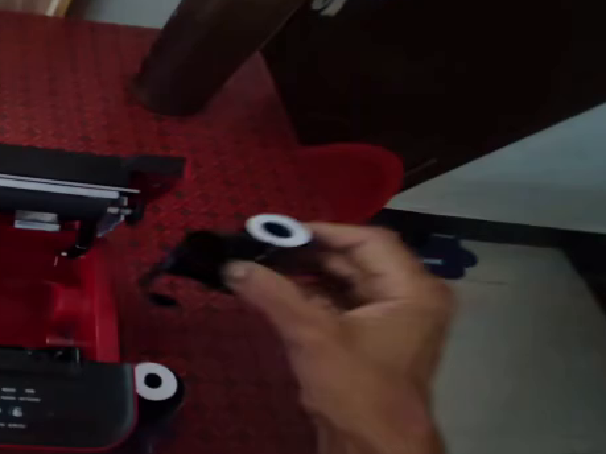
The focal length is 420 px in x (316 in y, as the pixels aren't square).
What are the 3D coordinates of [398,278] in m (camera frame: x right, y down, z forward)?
(0.042, 0.034, 0.286)

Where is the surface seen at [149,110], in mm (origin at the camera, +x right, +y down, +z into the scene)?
(-128, -166, 489)

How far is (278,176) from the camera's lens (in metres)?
0.549

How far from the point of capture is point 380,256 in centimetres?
29.2

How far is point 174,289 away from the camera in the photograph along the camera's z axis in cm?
37.6

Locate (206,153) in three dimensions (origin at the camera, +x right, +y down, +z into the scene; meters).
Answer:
(-0.076, -0.102, 0.497)

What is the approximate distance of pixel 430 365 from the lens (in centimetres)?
27.2

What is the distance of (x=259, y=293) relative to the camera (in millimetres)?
261

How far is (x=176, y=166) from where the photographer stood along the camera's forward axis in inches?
8.29

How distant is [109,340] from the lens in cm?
21.5

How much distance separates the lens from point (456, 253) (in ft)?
7.114

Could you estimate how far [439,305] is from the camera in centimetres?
28.2

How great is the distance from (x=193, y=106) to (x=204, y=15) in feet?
0.353
